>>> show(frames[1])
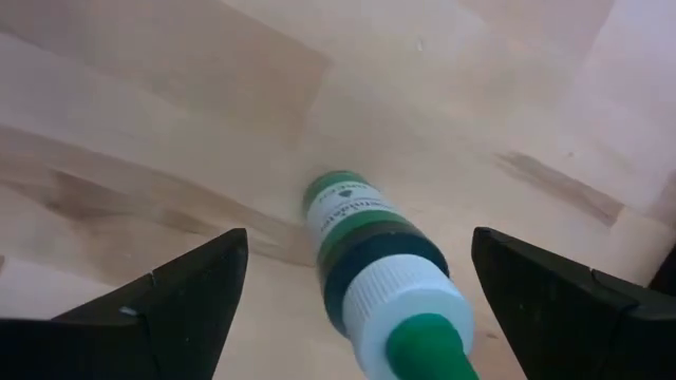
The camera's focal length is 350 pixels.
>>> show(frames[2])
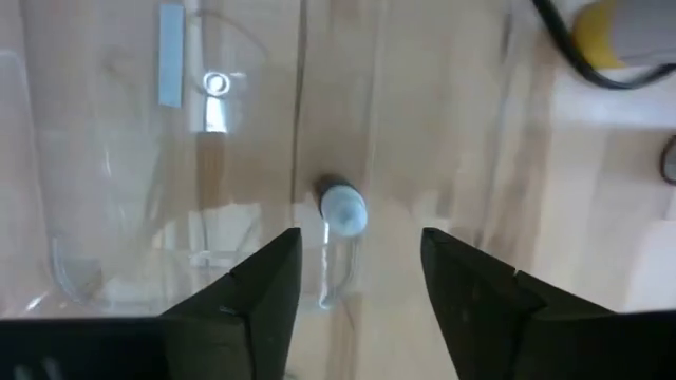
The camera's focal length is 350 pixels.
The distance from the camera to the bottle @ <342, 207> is fifteen centimetres.
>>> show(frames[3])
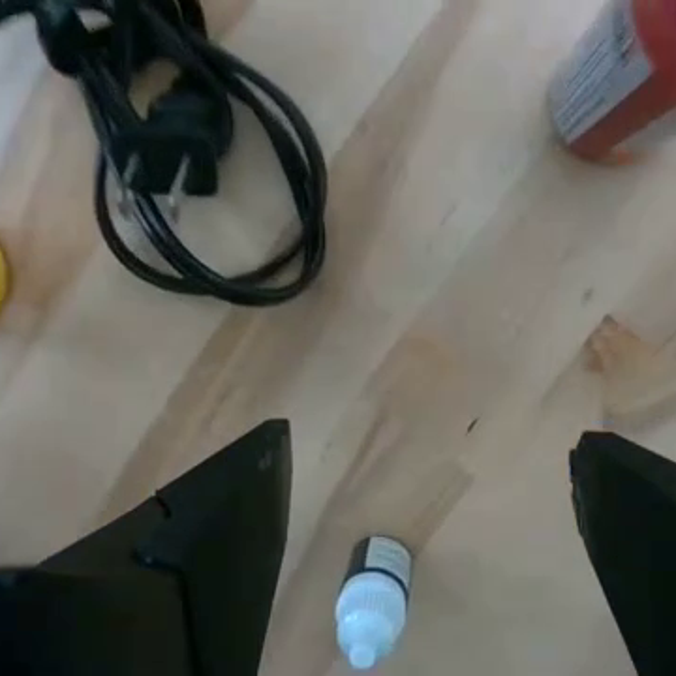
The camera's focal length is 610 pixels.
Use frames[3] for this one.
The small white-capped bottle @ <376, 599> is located eight centimetres from the end effector's fingertips.
